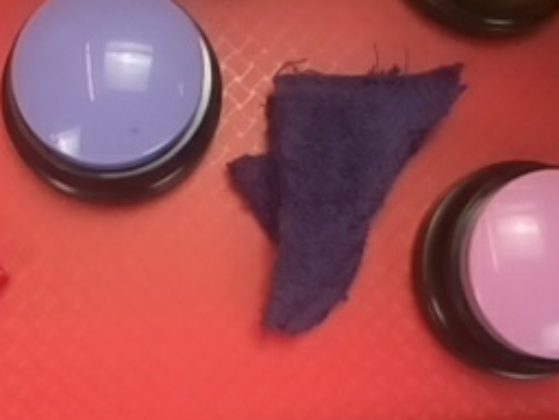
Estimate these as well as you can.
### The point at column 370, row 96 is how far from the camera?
approximately 302 mm

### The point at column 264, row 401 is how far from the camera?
approximately 278 mm

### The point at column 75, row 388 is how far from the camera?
approximately 266 mm

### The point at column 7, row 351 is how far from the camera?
approximately 264 mm

